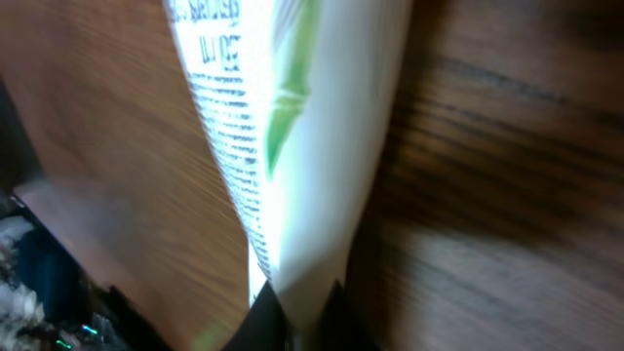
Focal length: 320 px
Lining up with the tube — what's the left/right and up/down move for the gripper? left by 0.4 cm and up by 6.5 cm
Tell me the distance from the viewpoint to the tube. approx. 6.8 cm
